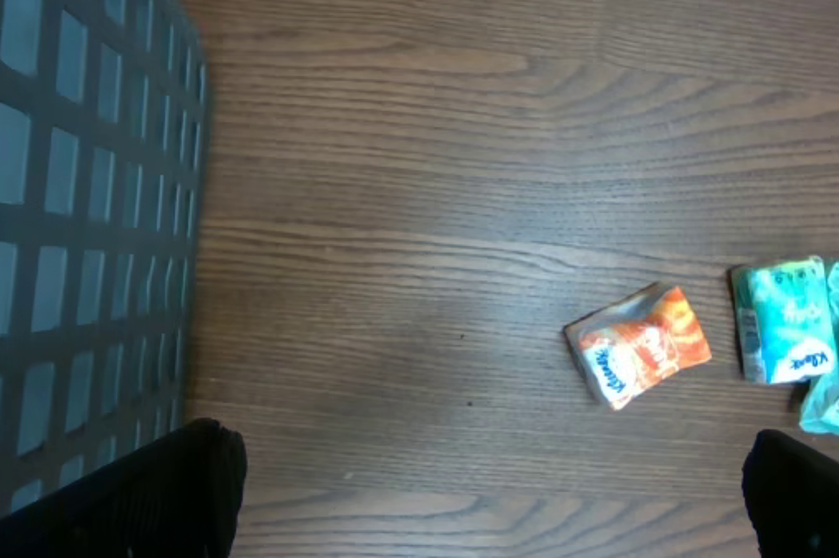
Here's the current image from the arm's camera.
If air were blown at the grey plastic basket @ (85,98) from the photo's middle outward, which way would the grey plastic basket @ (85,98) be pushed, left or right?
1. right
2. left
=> 2
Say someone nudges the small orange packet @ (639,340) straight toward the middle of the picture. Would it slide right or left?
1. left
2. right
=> 1
